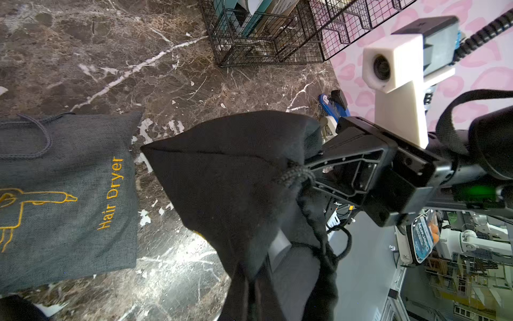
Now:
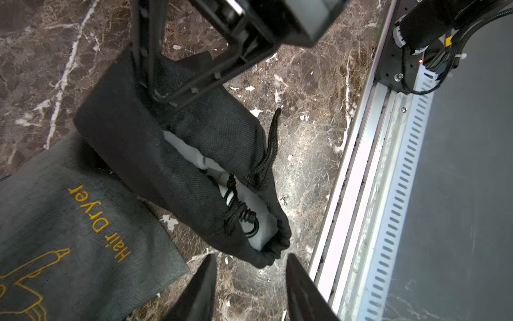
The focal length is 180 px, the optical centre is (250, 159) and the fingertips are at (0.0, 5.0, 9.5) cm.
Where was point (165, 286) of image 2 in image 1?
[107, 271]
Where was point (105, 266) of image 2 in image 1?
[90, 228]
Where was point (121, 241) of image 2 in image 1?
[112, 215]
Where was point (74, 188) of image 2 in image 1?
[117, 158]
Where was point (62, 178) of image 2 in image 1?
[115, 147]
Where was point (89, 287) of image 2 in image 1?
[69, 238]
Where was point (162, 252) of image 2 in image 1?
[124, 239]
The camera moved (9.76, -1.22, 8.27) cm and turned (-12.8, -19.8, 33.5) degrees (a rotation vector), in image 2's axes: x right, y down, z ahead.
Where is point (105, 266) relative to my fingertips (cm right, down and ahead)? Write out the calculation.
Match in image 1: (90, 228)
Lens distortion: small
Corrected for the turn = (90, 228) rotated by (12.8, 19.8, -33.5) degrees = (220, 222)
Parallax in x = 220 - 105 = 115 px
Pixels from centre = 220 - 250 = -30 px
Depth = (focal length · move right - pixels from centre · move ahead) / parallax = (180 · 9.76 - (-30) · 8.27) / 115 = (1756.8 - (-248.1)) / 115 = 2004.9 / 115 = 17.4 cm
Right of the camera ≈ -14.0 cm
Down from the camera ≈ 9.6 cm
Offset = (right, down, depth) - fingertips = (-14.0, 9.6, 17.4) - (0.0, 5.0, 9.5) = (-14.0, 4.6, 7.9) cm
Would the fingertips close on that exact spot? no
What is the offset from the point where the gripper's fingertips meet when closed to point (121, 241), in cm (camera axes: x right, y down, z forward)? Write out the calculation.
Match in image 1: (112, 215)
Lens distortion: small
Corrected for the turn = (112, 215) rotated by (12.8, 19.8, -33.5) degrees = (226, 207)
Parallax in x = 226 - 121 = 105 px
Pixels from centre = 226 - 250 = -24 px
Depth = (focal length · move right - pixels from centre · move ahead) / parallax = (180 · 9.76 - (-24) · 8.27) / 105 = (1756.8 - (-198.48)) / 105 = 1955.28 / 105 = 18.6 cm
Right of the camera ≈ -13.3 cm
Down from the camera ≈ 8.0 cm
Offset = (right, down, depth) - fingertips = (-13.3, 8.0, 18.6) - (0.0, 5.0, 9.5) = (-13.3, 3.0, 9.1) cm
Would the fingertips close on that exact spot? no
